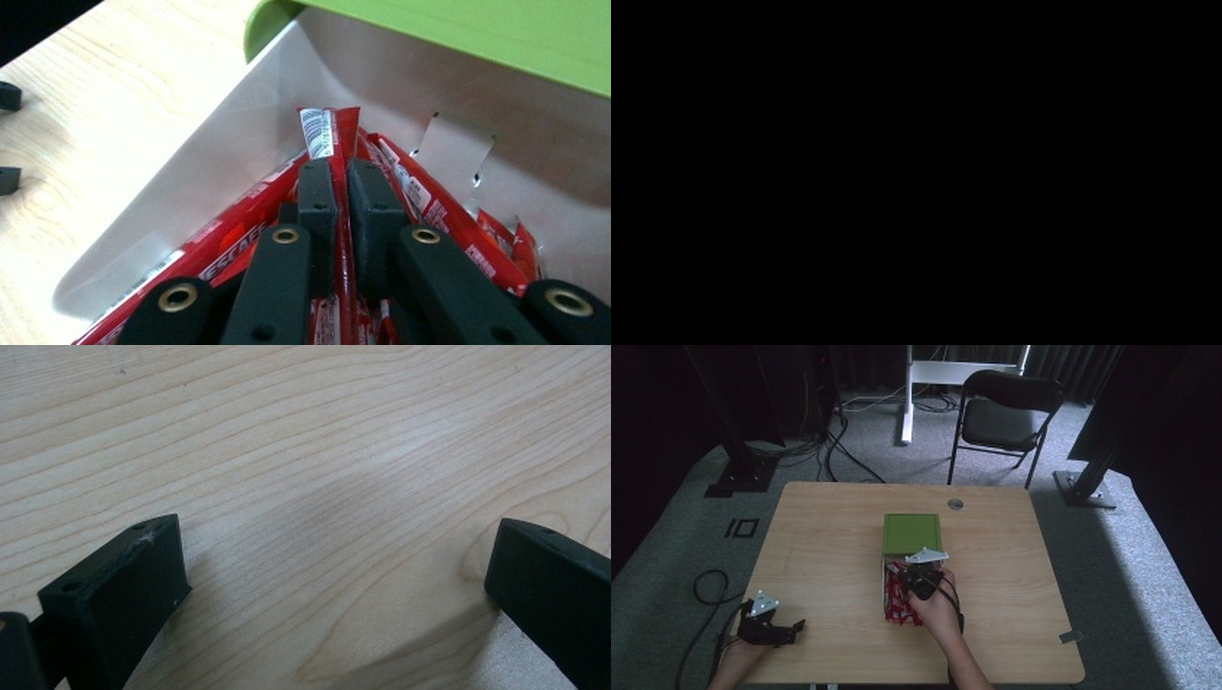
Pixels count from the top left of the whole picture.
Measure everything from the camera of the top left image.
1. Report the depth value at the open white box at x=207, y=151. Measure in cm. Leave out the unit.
10
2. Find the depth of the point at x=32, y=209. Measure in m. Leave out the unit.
0.23
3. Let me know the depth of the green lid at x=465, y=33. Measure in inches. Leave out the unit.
3
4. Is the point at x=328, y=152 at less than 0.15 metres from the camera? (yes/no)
Yes.
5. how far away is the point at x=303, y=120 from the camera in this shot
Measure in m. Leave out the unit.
0.14
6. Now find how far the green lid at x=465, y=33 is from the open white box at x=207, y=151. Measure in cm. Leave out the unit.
8
